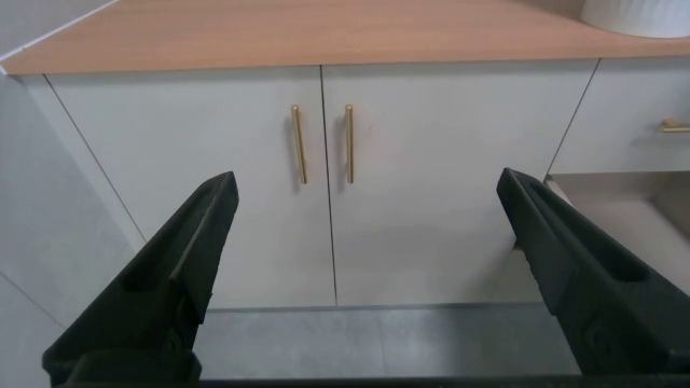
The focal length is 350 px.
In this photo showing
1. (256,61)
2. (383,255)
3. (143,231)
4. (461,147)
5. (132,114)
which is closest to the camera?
(256,61)

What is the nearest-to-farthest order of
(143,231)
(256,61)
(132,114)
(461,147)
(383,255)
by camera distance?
1. (256,61)
2. (132,114)
3. (461,147)
4. (143,231)
5. (383,255)

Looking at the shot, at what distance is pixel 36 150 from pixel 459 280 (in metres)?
0.857

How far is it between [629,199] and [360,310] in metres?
0.731

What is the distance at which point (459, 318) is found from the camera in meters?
1.006

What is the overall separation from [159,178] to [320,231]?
313 mm

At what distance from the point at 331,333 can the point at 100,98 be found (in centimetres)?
78.0

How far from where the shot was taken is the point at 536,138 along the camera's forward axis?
58.0 centimetres

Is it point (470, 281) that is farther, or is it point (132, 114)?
point (470, 281)

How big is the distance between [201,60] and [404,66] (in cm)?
27.1

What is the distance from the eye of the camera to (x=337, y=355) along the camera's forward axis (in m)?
0.953

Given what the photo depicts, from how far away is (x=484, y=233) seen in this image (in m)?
0.747

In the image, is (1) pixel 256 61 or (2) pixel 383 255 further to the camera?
(2) pixel 383 255

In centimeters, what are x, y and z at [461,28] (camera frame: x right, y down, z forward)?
(18.1, -25.8, 53.6)

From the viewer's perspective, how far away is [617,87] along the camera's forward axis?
1.710ft

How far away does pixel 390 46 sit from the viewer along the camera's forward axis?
0.471m

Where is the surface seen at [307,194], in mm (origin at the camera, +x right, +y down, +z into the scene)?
(-65, -7, 651)

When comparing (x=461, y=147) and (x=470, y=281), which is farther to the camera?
(x=470, y=281)

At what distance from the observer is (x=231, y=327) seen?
101.2cm

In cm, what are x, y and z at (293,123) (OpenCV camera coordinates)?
(-7.2, -10.9, 51.8)

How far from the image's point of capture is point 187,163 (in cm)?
58.9

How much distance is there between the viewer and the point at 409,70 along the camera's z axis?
0.490 m

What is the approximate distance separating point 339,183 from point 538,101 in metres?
0.342
